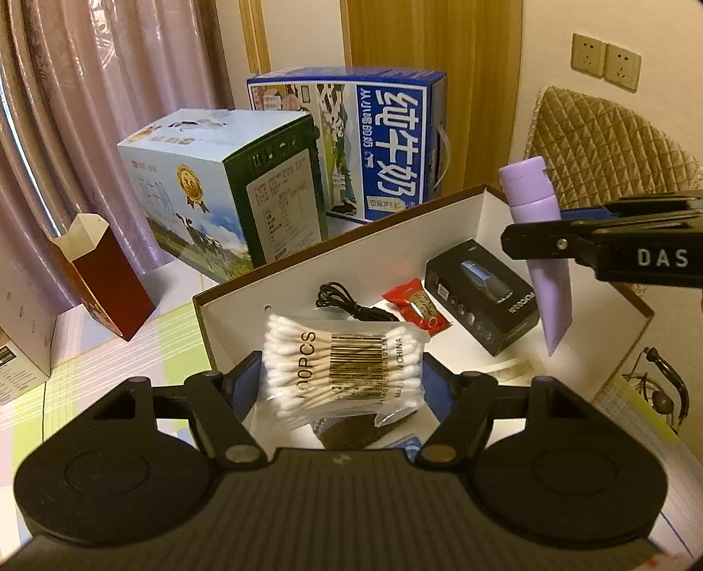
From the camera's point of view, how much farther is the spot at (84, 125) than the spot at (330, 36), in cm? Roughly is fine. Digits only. 35
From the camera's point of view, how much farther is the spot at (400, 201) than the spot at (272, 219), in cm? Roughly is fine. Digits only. 11
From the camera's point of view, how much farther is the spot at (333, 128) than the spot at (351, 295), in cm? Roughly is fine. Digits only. 6
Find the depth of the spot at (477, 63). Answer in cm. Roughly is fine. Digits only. 55
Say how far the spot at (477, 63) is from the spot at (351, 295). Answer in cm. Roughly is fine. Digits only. 58
